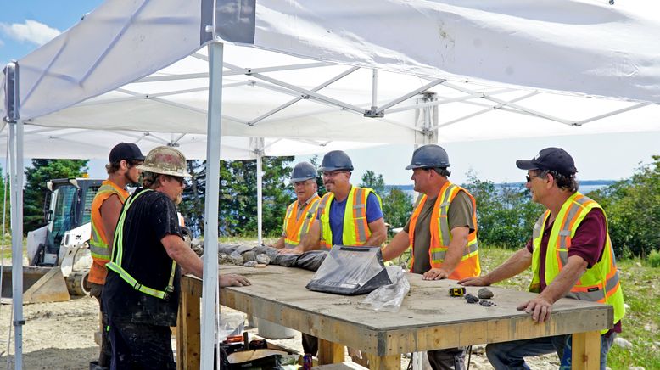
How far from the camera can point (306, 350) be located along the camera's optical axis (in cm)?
640

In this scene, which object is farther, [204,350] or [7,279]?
[7,279]

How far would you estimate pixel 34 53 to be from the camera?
5.06 m

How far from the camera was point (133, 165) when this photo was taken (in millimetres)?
5262

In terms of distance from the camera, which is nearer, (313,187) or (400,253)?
(400,253)

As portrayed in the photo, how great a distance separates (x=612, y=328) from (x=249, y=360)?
2395 millimetres

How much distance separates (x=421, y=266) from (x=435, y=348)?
2297 mm

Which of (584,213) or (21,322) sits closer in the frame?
(584,213)

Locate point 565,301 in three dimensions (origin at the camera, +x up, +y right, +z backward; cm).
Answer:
(-59, 118, -344)

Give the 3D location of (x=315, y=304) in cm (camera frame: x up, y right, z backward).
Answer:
(-57, -7, -326)

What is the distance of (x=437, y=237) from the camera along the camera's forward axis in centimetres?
485

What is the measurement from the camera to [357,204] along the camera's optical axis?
235 inches

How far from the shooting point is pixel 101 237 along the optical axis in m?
5.18

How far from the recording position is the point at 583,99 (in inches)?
252

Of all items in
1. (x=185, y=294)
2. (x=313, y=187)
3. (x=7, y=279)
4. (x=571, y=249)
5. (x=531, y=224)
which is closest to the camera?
(x=571, y=249)

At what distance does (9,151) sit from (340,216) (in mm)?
2811

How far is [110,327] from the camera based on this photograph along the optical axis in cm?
397

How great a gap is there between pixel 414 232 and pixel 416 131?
2.62 m

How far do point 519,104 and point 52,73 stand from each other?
432 centimetres

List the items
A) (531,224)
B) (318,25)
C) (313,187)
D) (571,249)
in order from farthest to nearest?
1. (531,224)
2. (313,187)
3. (571,249)
4. (318,25)

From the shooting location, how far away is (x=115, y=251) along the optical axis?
4004mm

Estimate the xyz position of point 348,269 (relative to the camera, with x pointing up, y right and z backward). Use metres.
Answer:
(-0.47, 0.10, -3.79)

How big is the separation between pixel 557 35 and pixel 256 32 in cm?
137
